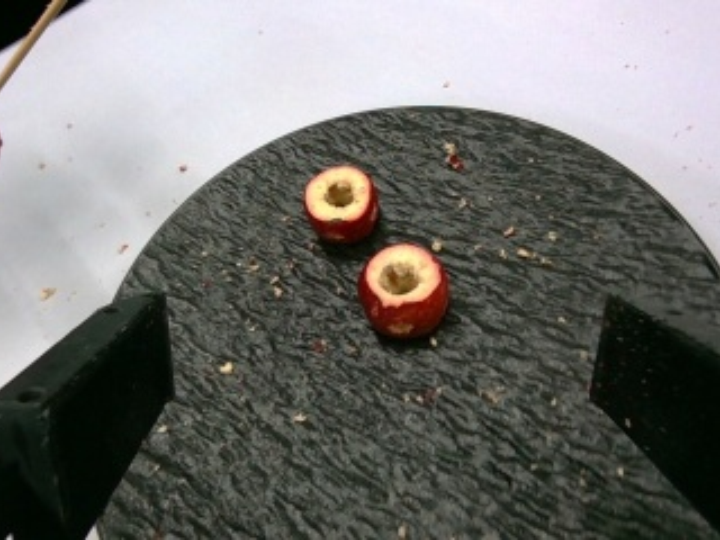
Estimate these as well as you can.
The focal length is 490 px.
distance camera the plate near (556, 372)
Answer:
Looking through the camera, the plate near (556, 372) is about 155 millimetres away.
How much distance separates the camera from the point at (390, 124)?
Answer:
The camera's distance to the point at (390, 124) comes out to 214 millimetres.
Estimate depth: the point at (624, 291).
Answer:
The depth of the point at (624, 291) is 159 millimetres.
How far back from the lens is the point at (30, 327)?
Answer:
In camera coordinates, the point at (30, 327) has a depth of 219 millimetres.
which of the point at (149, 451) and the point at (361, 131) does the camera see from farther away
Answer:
When the point at (149, 451) and the point at (361, 131) are compared by camera distance, the farther is the point at (361, 131).
